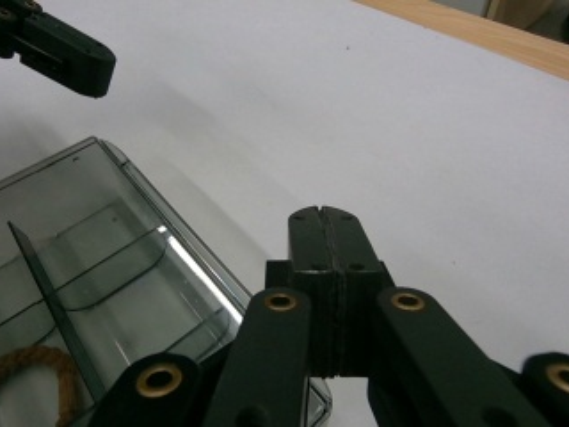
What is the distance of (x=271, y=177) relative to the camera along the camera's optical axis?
9.77 inches

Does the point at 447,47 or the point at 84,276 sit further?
the point at 447,47

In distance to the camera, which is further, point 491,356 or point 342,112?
point 342,112

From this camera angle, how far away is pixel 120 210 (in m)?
0.238

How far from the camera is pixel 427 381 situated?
52mm

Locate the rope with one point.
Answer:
(16,381)

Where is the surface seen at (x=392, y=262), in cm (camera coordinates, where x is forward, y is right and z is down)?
(20.2, 5.6, 2.6)

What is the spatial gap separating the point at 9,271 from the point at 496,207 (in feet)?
0.910

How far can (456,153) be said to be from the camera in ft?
0.820

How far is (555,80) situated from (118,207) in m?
0.330

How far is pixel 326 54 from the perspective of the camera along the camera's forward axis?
1.117 feet

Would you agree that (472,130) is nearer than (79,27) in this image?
Yes

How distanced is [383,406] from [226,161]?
212 mm

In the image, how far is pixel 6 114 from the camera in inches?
12.43

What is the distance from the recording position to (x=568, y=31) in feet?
4.738

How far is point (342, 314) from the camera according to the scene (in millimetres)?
77

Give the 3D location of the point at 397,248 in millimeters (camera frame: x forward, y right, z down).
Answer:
(208, 61, 19)

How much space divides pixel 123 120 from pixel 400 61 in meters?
0.231
